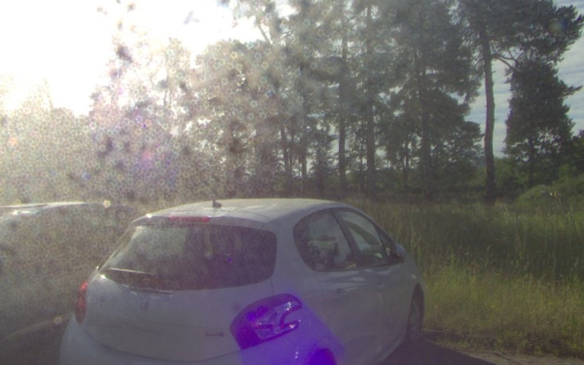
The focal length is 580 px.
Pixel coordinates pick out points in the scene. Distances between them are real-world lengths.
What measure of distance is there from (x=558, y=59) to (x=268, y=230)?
4594cm

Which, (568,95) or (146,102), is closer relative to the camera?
(568,95)

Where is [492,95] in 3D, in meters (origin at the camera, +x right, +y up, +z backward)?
(13.92, 5.95, -44.58)

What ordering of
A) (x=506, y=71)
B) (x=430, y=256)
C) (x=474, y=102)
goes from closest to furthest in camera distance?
1. (x=430, y=256)
2. (x=474, y=102)
3. (x=506, y=71)

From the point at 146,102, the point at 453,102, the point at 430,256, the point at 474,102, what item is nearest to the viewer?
the point at 430,256

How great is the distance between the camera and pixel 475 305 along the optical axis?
19.5ft

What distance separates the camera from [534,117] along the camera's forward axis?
42981 mm

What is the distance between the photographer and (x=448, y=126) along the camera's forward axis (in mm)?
55426

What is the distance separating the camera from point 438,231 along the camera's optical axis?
388 inches

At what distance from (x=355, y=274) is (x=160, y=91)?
5959 centimetres

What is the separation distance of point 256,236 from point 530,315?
4.12 metres

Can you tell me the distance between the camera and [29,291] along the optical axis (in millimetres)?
4790

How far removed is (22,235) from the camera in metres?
5.02

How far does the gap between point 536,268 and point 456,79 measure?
120 ft

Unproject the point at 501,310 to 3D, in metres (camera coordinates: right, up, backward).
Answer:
(2.17, -1.31, -6.59)

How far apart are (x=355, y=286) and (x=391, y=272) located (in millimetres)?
993

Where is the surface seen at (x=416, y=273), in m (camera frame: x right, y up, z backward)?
(1.11, -0.80, -5.57)

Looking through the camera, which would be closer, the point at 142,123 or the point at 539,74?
the point at 539,74

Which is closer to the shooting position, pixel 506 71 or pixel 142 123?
pixel 506 71

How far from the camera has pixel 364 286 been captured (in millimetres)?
4085

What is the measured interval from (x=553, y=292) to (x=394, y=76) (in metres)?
42.5

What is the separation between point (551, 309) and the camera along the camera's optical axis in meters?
6.59

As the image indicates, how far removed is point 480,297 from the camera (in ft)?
23.4
